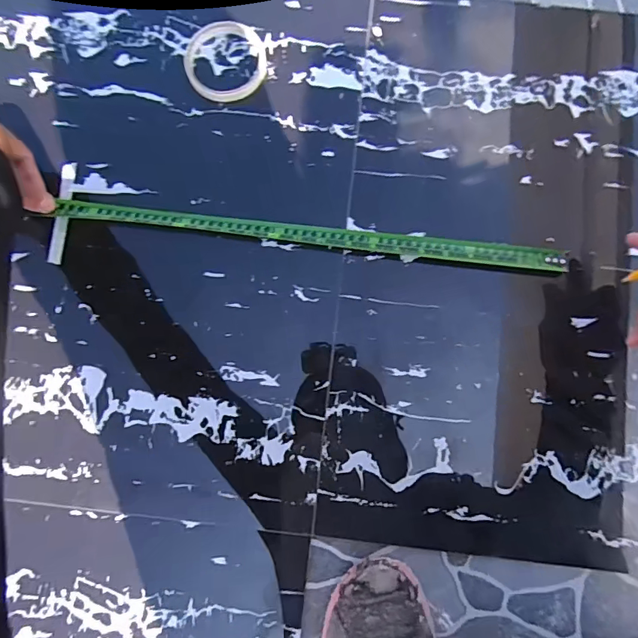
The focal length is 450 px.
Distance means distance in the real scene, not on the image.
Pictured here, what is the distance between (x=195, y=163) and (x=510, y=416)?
16.67 inches

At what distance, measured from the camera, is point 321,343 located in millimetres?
466

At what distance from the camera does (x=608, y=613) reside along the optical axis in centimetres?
45.2

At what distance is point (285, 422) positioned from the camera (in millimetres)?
457

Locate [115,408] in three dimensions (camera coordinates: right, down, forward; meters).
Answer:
(-0.207, 0.091, 0.456)

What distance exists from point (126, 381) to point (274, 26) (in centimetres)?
41.8

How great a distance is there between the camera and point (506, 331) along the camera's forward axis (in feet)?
1.529

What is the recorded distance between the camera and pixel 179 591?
1.453 feet

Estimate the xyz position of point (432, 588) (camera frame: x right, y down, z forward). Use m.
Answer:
(0.114, 0.271, 0.450)

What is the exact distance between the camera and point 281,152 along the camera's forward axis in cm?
48.5

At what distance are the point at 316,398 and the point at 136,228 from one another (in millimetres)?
259

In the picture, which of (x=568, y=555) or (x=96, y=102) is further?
(x=96, y=102)

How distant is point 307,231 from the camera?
18.58 inches

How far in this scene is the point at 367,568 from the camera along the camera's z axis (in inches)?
16.63

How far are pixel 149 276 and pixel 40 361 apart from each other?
0.140 m

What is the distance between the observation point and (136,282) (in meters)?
0.466

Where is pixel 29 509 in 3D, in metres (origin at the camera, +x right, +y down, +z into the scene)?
(-0.291, 0.191, 0.450)

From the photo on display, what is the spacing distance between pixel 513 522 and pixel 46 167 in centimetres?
60.5

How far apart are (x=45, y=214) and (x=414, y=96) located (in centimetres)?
41.2
